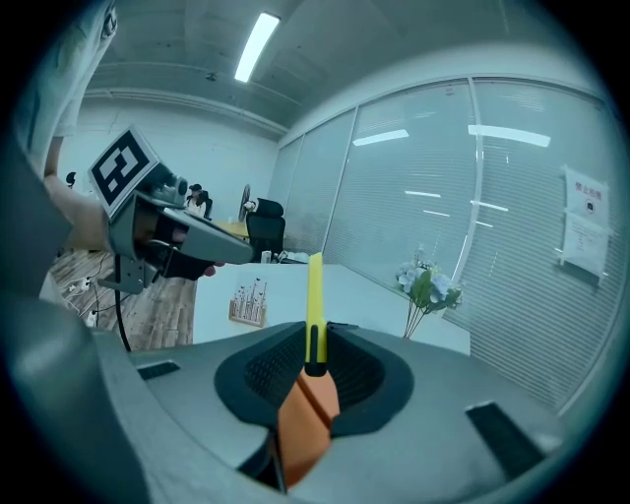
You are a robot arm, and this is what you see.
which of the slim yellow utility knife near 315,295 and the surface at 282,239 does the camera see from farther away surface at 282,239
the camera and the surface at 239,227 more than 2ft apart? Yep
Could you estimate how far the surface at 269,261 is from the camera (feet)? 3.7
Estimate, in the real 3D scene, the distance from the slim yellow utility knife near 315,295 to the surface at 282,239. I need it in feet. 5.2
